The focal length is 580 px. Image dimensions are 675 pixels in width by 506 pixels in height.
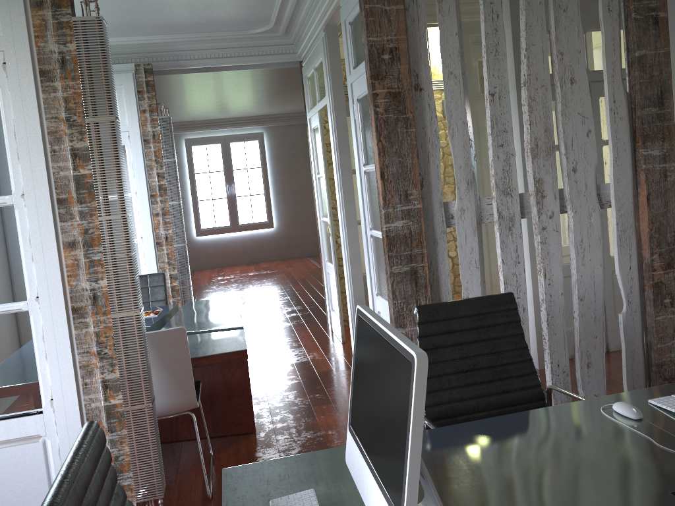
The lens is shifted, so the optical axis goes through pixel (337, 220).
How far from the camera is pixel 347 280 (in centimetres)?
486

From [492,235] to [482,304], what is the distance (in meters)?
3.03

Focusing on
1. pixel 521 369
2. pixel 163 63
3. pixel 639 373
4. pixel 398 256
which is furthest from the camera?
pixel 163 63

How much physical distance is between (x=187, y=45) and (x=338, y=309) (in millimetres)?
2905

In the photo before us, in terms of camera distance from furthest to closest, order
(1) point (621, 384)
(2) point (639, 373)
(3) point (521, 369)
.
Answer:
(1) point (621, 384), (2) point (639, 373), (3) point (521, 369)

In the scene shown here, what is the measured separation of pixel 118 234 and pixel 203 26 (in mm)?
3290

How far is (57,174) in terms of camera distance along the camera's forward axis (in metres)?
2.34

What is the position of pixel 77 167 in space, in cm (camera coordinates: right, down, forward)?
(-105, -21, 235)

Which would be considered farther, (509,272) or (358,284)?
(358,284)

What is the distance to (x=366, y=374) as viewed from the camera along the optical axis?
1.38 meters

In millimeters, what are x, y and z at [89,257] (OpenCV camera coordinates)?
(-1006, 150, 2373)

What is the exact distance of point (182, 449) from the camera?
3.58 meters

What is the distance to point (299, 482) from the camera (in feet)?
5.22

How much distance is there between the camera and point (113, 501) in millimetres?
1375

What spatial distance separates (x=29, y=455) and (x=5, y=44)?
65.4 inches

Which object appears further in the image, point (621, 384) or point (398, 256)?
point (621, 384)

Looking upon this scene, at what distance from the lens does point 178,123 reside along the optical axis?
456 inches

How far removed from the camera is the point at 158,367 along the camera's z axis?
2822mm

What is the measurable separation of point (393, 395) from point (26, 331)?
6.03 feet

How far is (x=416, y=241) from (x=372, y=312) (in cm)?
116

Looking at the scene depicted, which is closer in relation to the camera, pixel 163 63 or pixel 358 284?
pixel 358 284

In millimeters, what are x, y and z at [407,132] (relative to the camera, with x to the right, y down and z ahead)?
(302, -380, 2512)

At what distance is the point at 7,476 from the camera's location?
239cm
